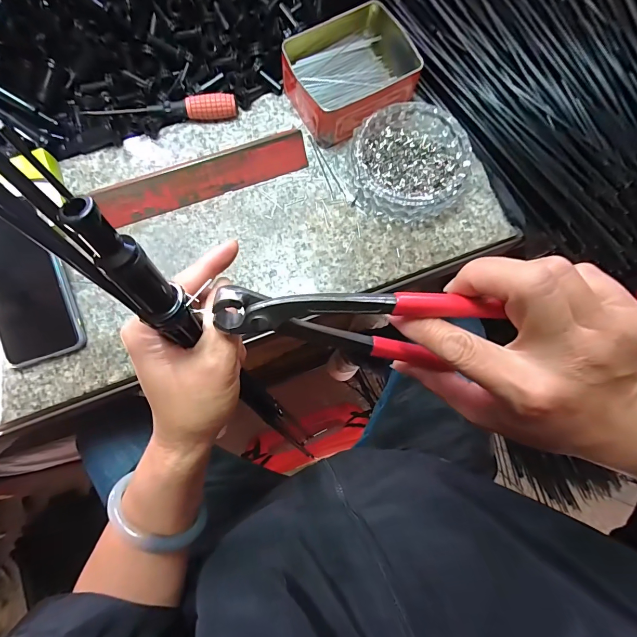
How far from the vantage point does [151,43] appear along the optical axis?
39.0 cm

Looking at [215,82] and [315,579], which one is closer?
[315,579]

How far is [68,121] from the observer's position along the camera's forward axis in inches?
15.73

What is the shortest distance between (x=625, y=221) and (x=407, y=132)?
23.3 centimetres

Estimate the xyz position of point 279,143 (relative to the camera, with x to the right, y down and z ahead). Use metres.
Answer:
(-0.043, -0.183, 0.378)

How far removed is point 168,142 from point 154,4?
145 millimetres

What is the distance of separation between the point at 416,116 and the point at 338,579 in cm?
44.0

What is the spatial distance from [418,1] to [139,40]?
0.996 feet

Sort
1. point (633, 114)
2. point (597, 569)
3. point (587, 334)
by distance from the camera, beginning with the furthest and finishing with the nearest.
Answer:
point (633, 114) → point (597, 569) → point (587, 334)

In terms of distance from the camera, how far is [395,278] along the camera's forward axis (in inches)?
14.58

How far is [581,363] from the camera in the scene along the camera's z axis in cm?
16.3

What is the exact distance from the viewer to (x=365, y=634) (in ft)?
0.59

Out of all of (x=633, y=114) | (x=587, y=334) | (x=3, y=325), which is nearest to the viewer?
(x=587, y=334)

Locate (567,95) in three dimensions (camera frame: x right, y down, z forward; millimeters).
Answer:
(247, -221, 386)

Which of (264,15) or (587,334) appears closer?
(587,334)

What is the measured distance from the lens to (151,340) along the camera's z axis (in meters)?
0.18

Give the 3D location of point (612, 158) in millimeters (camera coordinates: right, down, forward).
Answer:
(282, -152, 372)

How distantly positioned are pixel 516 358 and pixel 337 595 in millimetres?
176

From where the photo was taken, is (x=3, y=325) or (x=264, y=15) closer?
(x=3, y=325)

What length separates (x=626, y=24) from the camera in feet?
1.28

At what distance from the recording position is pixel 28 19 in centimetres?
35.9

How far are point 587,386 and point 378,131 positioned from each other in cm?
32.7

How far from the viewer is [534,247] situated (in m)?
0.40
